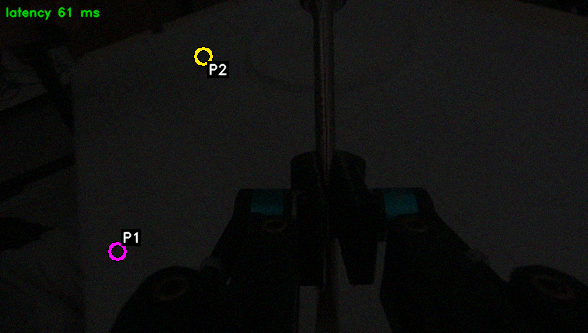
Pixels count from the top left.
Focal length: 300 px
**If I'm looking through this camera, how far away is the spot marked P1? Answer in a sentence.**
The camera's distance to the spot marked P1 comes out to 227 millimeters.

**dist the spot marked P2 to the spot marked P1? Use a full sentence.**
The vector from the spot marked P2 to the spot marked P1 has a length of 294 millimeters.

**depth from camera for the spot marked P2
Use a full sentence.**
From the lens, the spot marked P2 is about 423 millimeters away.

